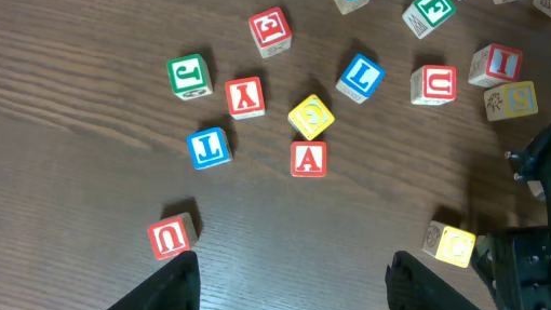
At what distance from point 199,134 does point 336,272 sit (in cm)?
18.0

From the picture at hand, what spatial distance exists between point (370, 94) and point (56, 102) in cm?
29.0

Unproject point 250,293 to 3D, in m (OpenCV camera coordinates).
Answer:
(-0.023, 0.129, 0.331)

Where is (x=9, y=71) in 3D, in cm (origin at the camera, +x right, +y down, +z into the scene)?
(-25.0, -7.8, 33.7)

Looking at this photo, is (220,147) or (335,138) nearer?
(220,147)

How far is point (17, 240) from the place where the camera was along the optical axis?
333 millimetres

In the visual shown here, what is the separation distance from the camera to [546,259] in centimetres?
22.0

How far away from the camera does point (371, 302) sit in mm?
330

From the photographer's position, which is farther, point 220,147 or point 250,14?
point 250,14

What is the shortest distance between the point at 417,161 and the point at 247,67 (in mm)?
186

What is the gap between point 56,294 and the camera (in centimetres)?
33.2

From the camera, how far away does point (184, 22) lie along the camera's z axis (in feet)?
1.106

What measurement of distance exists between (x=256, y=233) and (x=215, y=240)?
0.127 feet

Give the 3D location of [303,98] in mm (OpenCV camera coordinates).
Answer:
(27, -54, 335)

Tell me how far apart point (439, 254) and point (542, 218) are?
125mm

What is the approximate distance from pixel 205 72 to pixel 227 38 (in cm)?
5.0

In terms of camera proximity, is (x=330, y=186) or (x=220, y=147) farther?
(x=330, y=186)

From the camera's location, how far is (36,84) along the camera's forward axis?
33.7 centimetres

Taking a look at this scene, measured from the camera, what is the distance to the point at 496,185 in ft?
1.087

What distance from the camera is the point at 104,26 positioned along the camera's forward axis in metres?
0.338

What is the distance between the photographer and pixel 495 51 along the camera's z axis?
0.304 metres
